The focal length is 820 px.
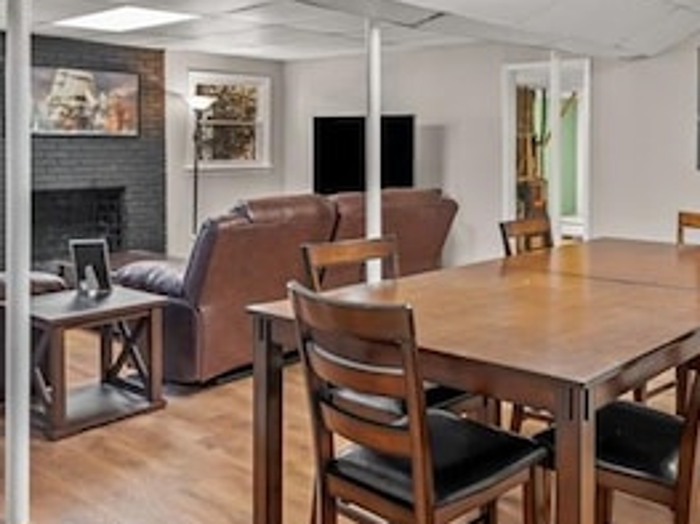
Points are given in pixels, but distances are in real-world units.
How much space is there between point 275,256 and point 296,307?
2.60 meters

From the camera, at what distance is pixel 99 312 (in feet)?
12.9

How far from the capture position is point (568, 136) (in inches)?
282

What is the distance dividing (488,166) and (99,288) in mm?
3502

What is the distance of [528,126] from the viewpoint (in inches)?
263

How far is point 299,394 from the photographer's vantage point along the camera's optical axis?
4346mm

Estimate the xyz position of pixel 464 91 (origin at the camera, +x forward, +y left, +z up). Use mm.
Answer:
(6793, -983, 1456)

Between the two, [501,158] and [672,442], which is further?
[501,158]

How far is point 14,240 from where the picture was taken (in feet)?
9.75

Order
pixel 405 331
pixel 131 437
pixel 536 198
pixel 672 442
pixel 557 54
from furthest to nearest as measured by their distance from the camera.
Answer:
1. pixel 536 198
2. pixel 557 54
3. pixel 131 437
4. pixel 672 442
5. pixel 405 331

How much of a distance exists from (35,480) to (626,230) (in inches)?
163

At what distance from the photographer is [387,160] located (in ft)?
23.2

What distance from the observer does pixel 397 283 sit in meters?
2.78

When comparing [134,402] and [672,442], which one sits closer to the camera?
[672,442]

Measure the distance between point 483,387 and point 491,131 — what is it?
504 centimetres

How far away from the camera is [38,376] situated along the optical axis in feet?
13.3

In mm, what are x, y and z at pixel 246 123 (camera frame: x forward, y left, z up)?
(8169, 996, 1393)

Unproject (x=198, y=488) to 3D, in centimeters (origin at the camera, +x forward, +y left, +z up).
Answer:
(328, 54, -82)

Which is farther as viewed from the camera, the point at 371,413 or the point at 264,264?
the point at 264,264

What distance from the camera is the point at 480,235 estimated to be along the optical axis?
6.73m

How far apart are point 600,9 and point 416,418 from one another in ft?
11.2

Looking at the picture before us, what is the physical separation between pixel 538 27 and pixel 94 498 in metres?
3.16

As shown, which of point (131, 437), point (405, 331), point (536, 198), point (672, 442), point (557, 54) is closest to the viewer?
point (405, 331)
